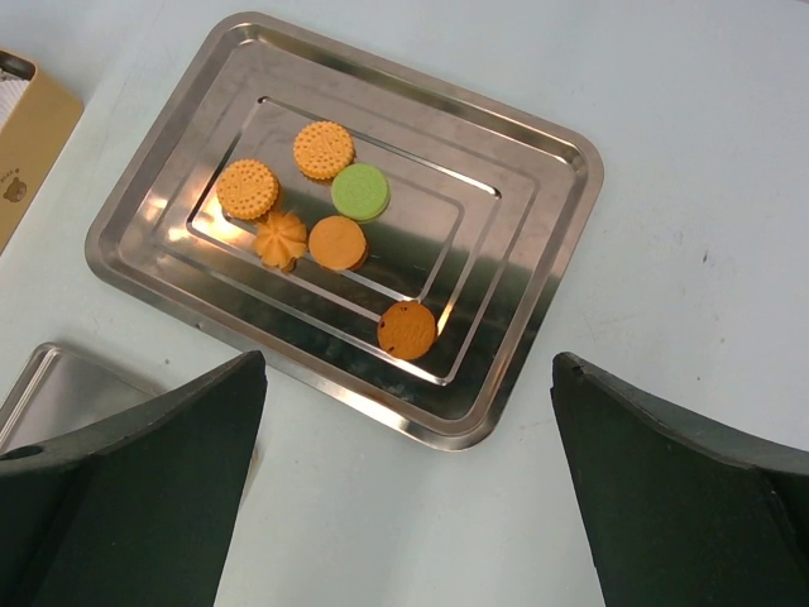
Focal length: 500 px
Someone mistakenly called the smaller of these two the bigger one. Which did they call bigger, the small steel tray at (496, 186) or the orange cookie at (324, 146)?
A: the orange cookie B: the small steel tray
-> A
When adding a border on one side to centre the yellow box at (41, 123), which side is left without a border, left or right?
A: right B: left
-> A
